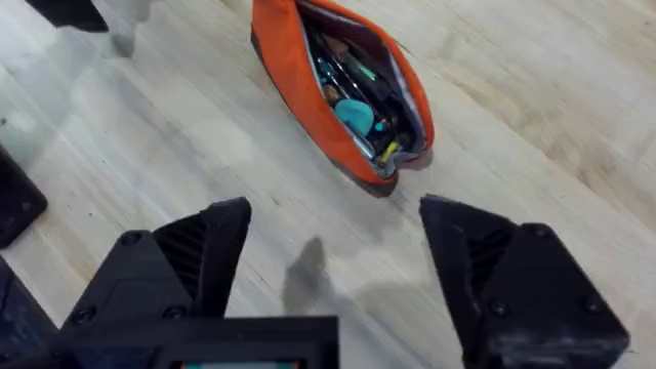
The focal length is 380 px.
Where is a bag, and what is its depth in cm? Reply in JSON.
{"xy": [342, 75], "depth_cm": 36.1}
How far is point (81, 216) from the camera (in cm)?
39.3
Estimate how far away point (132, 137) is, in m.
0.406
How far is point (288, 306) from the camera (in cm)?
35.5
